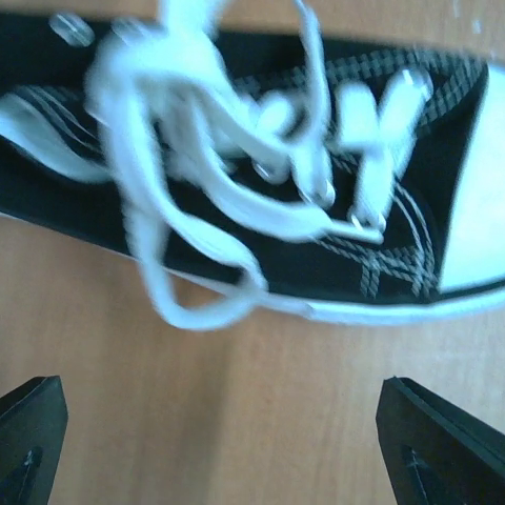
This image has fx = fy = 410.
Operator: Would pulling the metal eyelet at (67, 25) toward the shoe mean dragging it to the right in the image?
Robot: yes
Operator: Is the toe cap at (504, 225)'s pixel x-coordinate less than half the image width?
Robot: no
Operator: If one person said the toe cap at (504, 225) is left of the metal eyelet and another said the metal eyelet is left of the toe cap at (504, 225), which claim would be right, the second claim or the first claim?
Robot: the second claim
